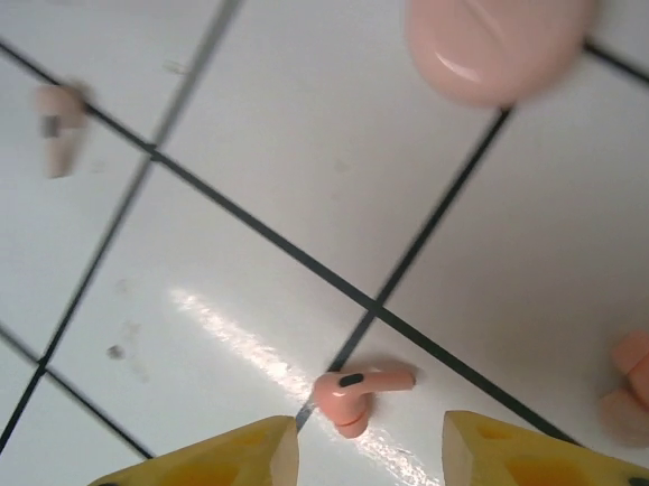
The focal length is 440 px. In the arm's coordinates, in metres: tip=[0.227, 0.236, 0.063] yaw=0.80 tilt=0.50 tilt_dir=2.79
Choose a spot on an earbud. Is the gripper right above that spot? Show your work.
Earbud: pixel (359, 393)
Where the gripper would land: (400, 379)
Offset right in the image ≈ -0.012 m
Offset up in the image ≈ -0.003 m
Image right, in the arm's axes = (cos(yaw), sin(yaw)) = (cos(0.80), sin(0.80)) = (0.697, 0.717)
Image up, in the arm's axes = (-sin(yaw), cos(yaw)) = (-0.717, 0.697)
Move = offset right × image right + offset up × image up = -0.012 × (0.697, 0.717) + (-0.003) × (-0.717, 0.697) = (-0.006, -0.011) m
Target = tip + move = (0.227, 0.236) + (-0.006, -0.011) = (0.221, 0.225) m
Length of the move = √((-0.006)² + (-0.011)²) = 0.013 m
Lined up (within 0.02 m)? 0.013 < 0.02, so yes
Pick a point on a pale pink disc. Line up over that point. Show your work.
Pale pink disc: pixel (494, 45)
Where the gripper would land: (400, 379)
Offset right in the image ≈ 0.029 m
Offset up in the image ≈ 0.094 m
Image right, in the arm's axes = (cos(yaw), sin(yaw)) = (cos(0.80), sin(0.80)) = (0.697, 0.717)
Image up, in the arm's axes = (-sin(yaw), cos(yaw)) = (-0.717, 0.697)
Move = offset right × image right + offset up × image up = 0.029 × (0.697, 0.717) + 0.094 × (-0.717, 0.697) = (-0.047, 0.086) m
Target = tip + move = (0.227, 0.236) + (-0.047, 0.086) = (0.180, 0.322) m
Length of the move = √((-0.047)² + 0.086²) = 0.098 m
Lined up already (within 0.02 m)? 0.098 ≥ 0.02, so no
